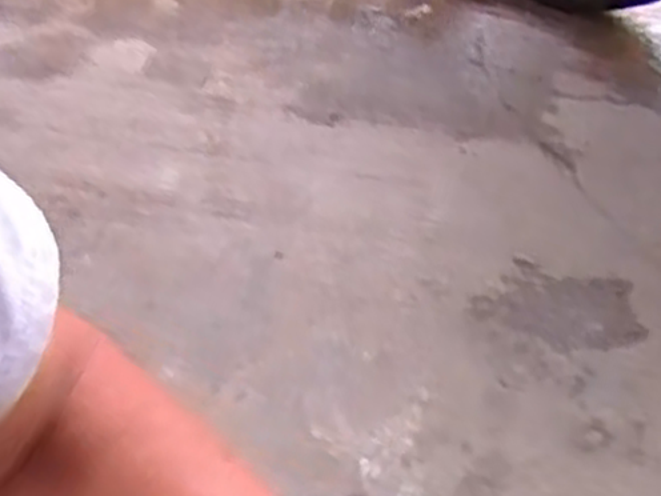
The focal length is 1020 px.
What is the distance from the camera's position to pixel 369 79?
1.346 meters

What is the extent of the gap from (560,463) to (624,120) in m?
0.510

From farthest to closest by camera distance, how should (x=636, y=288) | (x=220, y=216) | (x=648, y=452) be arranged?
(x=220, y=216)
(x=636, y=288)
(x=648, y=452)

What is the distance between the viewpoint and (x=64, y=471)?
0.439m

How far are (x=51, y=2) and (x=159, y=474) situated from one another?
1209 mm

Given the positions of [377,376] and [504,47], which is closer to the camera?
[377,376]

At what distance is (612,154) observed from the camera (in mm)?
1205

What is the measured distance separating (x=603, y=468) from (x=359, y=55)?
2.274ft

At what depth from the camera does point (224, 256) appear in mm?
1158

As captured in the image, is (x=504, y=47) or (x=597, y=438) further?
(x=504, y=47)

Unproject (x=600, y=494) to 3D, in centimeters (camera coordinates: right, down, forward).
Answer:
(24.4, 22.3, 91.2)

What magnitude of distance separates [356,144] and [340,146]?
19mm

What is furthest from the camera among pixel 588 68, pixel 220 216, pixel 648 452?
pixel 588 68

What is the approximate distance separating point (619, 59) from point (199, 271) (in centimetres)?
64.6

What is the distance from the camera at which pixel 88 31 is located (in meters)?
1.470

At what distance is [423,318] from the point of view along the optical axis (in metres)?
1.071

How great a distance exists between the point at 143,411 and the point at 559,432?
0.595m

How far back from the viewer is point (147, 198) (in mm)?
1238

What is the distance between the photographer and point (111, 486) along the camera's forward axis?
436 mm

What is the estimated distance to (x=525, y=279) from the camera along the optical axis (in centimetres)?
109.8

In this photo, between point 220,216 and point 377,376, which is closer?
point 377,376

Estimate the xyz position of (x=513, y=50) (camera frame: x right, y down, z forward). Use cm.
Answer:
(25.0, -27.1, 137.2)

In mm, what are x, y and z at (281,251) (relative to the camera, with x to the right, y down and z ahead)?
(-53, 3, 1152)
